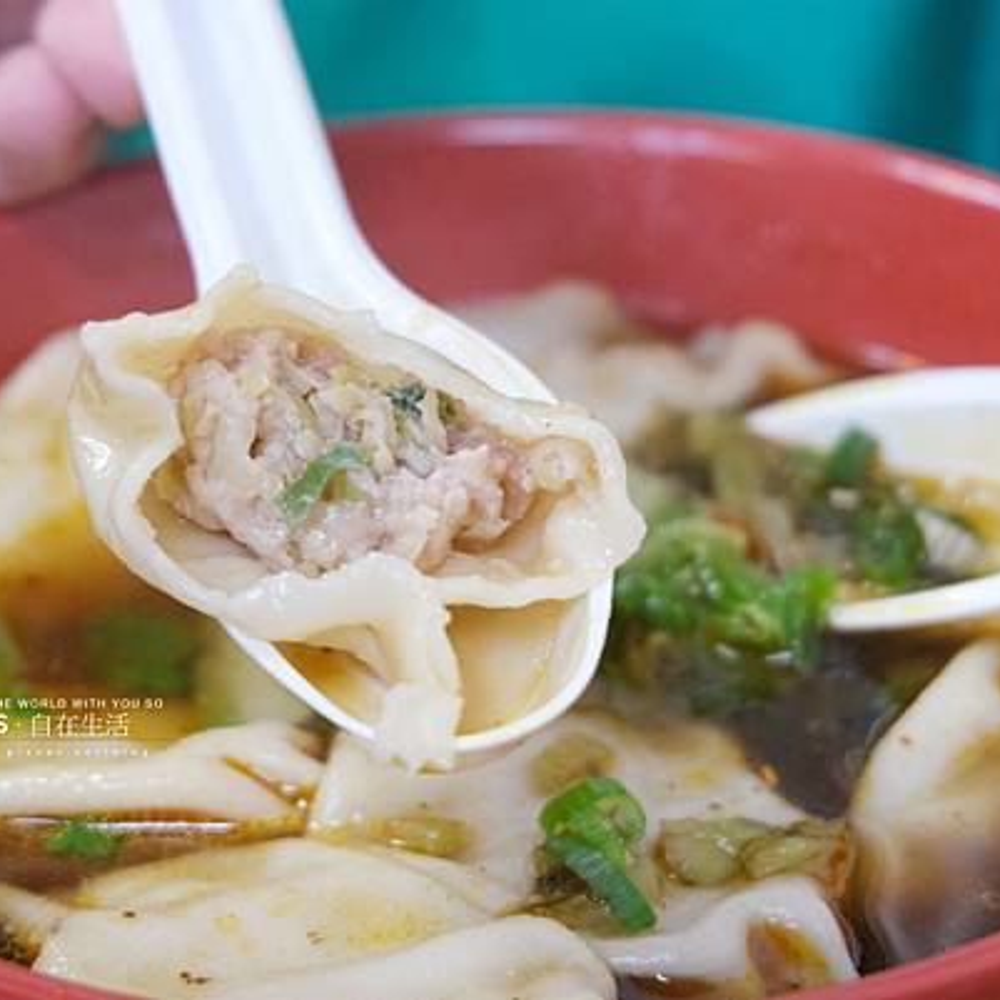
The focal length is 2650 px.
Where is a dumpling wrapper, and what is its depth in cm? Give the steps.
Location: (375, 579)
Opposite edges: (76, 400), (569, 599)
Span in pixels = sqrt((569 - 76)**2 + (599 - 400)**2) = 532 px
Physical span ~ 5.0 cm
Depth = focal length * physical span / span in pixels = 2650 * 5.0 / 532 = 24.9 cm
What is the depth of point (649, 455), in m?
0.326
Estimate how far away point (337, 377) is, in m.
0.253
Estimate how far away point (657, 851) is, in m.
0.261
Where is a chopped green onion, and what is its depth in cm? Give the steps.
Location: (599, 844)
Opposite edges: (574, 786), (637, 928)
Span in pixels = sqrt((637 - 574)**2 + (928 - 786)**2) = 155 px
Physical span ~ 1.5 cm
Depth = focal length * physical span / span in pixels = 2650 * 1.5 / 155 = 25.6 cm
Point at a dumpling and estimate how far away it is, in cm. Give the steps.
Location: (340, 487)
Opposite edges: (76, 387), (599, 582)
Span in pixels = sqrt((599 - 76)**2 + (582 - 387)**2) = 558 px
Physical span ~ 5.3 cm
Depth = focal length * physical span / span in pixels = 2650 * 5.3 / 558 = 25.2 cm
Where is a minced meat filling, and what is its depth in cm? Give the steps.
Location: (345, 455)
Opposite edges: (185, 425), (559, 490)
Span in pixels = sqrt((559 - 185)**2 + (490 - 425)**2) = 380 px
Physical span ~ 3.6 cm
Depth = focal length * physical span / span in pixels = 2650 * 3.6 / 380 = 25.1 cm
